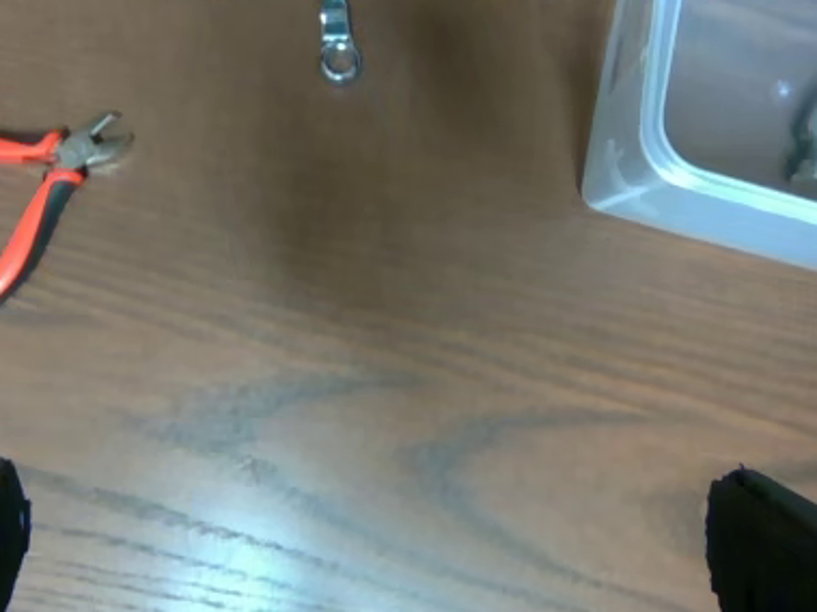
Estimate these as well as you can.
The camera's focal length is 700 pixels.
fingers to the silver wrench forward along the gripper's axis	257mm.
L/R of the silver wrench w.r.t. gripper	Left.
the silver wrench offset above or below gripper aim (wrist camera)	19mm up.
